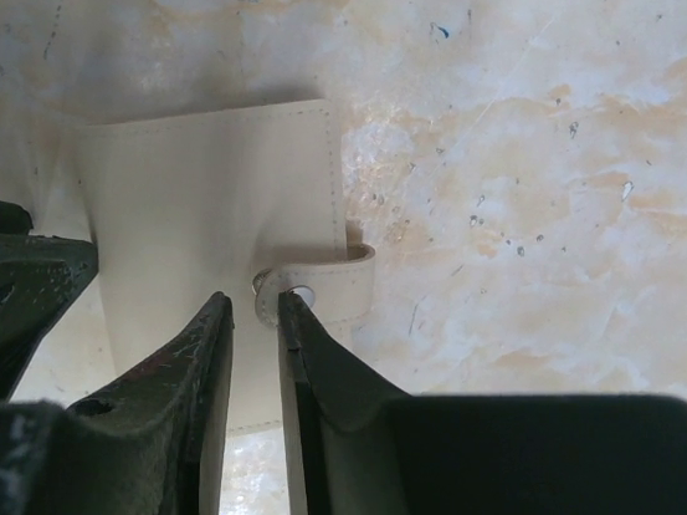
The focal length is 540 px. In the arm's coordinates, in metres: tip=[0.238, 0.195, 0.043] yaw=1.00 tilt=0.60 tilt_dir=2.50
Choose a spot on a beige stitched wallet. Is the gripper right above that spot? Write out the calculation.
Beige stitched wallet: pixel (214, 202)
Spot straight below the gripper: (255, 279)
Error right in the picture ~ -0.012 m
Error up in the picture ~ 0.024 m
Picture right, in the arm's axes = (cos(yaw), sin(yaw)) = (cos(1.00), sin(1.00)) = (0.540, 0.841)
Picture up, in the arm's axes = (-sin(yaw), cos(yaw)) = (-0.841, 0.540)
Move = error right * picture right + error up * picture up = -0.012 * (0.540, 0.841) + 0.024 * (-0.841, 0.540) = (-0.027, 0.003) m
Target = tip + move = (0.238, 0.195) + (-0.027, 0.003) = (0.211, 0.198) m
Length of the move = sqrt((-0.027)**2 + 0.003**2) = 0.027 m
Lined up (within 0.02 m)? 0.027 >= 0.02, so no
